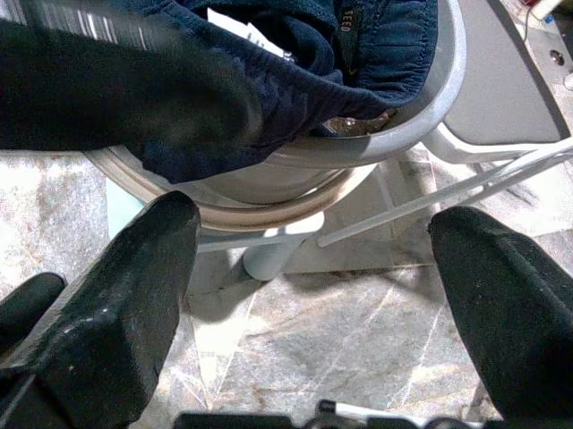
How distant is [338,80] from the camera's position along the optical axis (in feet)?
0.60

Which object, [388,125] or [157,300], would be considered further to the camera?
[388,125]

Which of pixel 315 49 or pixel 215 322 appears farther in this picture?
pixel 215 322

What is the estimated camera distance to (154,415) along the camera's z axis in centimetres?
59.6

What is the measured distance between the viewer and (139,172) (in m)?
0.24

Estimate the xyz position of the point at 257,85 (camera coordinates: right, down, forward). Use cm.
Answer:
(-1.1, -4.6, 13.0)

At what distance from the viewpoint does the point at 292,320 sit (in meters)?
0.72

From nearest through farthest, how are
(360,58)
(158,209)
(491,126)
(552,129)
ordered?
(158,209) → (360,58) → (491,126) → (552,129)

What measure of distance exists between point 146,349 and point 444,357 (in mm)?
891

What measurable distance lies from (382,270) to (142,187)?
27.22 inches

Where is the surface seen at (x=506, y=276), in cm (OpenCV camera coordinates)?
(4.3, 1.3, 6.9)

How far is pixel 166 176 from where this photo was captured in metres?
0.18

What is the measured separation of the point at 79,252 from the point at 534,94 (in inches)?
33.15

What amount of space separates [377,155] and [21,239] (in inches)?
25.43

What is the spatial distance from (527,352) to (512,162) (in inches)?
23.58

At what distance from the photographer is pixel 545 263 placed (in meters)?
0.07

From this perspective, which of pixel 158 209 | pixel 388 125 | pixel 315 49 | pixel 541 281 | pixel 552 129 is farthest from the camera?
pixel 552 129

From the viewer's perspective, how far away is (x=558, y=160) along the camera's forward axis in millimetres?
601

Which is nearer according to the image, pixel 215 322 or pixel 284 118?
pixel 284 118

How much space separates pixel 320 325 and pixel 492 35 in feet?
2.07

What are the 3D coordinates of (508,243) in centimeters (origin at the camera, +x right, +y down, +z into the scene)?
(4.6, 0.7, 7.4)

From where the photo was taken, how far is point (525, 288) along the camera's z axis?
0.212 ft

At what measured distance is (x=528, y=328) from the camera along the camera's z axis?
0.207 feet
